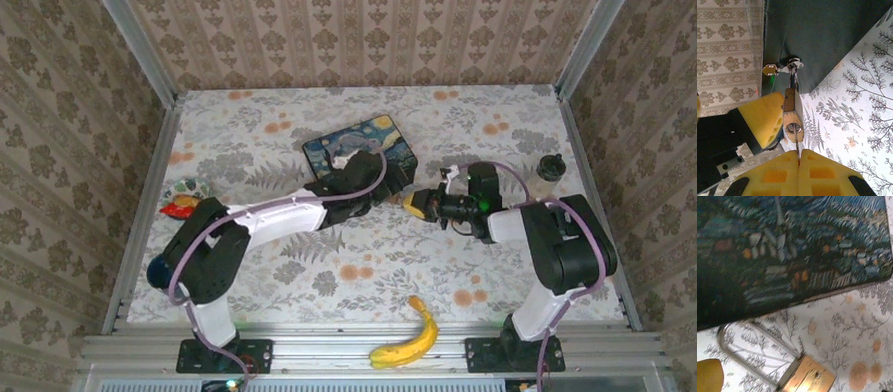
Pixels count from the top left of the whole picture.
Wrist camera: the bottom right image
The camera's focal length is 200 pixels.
> Which way is the starry-night tin at (773, 237) from the gripper, left or right?
left
> For a straight-on approach to the padlock at (805, 385), what lateral and vertical repositioning does the gripper need first? No need to be exact.
5 mm to the left, 27 mm down
> 70 mm forward along the gripper axis — would that still leave it short of the starry-night tin at (773, 237)?
no
